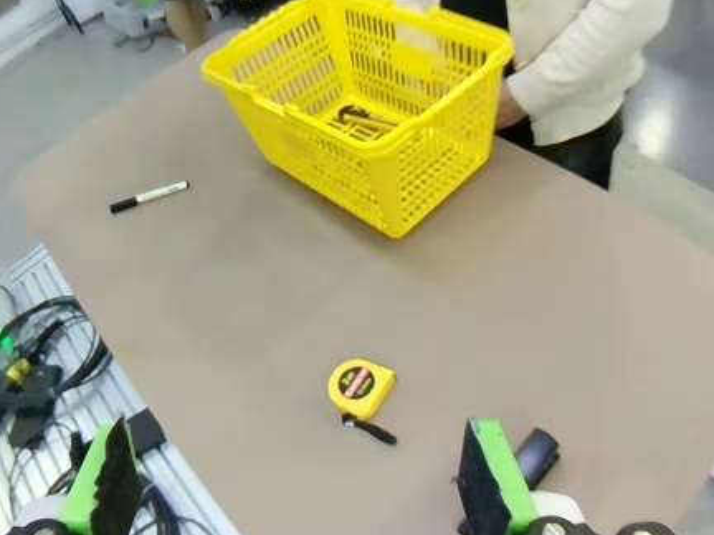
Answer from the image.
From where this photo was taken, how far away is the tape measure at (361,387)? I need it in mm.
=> 612 millimeters
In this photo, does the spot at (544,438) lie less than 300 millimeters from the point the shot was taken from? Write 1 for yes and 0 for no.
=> 0
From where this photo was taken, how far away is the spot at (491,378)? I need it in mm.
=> 611 millimeters
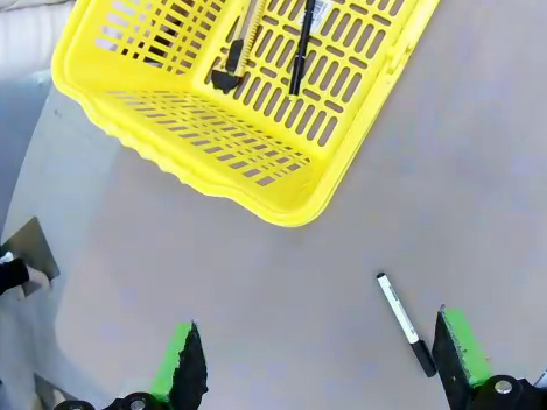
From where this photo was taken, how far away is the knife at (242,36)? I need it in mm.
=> 442 millimeters
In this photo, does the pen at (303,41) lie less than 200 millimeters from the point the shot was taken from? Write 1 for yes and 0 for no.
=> 0
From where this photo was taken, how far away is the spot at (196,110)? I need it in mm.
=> 399 millimeters
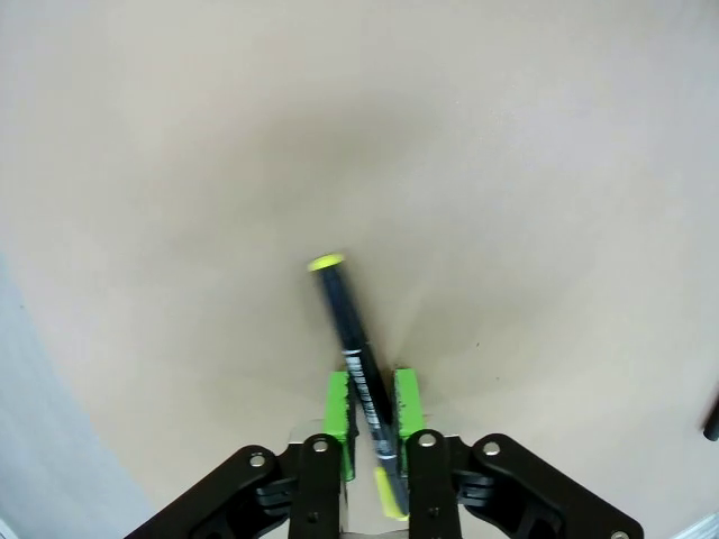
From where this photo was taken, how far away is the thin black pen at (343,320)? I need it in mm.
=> 146 millimeters
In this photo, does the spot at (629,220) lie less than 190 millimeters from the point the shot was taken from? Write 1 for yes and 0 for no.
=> 1
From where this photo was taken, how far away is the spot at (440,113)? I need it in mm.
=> 130 millimeters
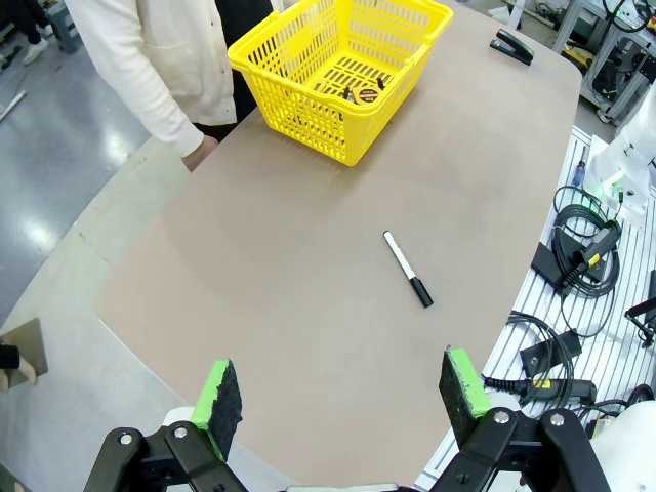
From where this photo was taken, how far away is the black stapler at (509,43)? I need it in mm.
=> 761 millimeters
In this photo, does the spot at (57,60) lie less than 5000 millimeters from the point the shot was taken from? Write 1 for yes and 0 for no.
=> 1
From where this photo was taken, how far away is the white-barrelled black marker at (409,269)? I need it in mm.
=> 563 millimeters
